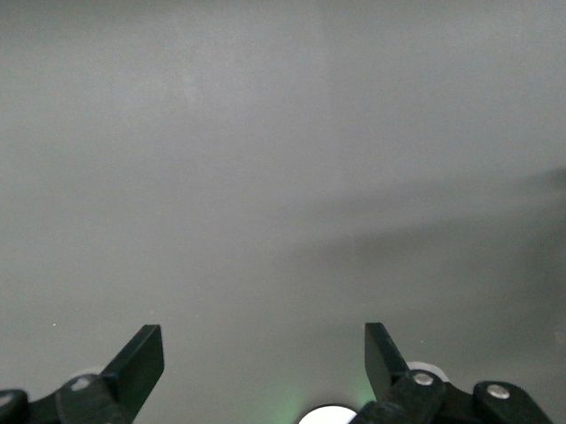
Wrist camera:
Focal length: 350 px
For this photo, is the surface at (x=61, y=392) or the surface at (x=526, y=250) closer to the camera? The surface at (x=61, y=392)
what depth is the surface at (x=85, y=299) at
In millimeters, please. 627 millimeters
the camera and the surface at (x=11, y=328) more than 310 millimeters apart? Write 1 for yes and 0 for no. 1
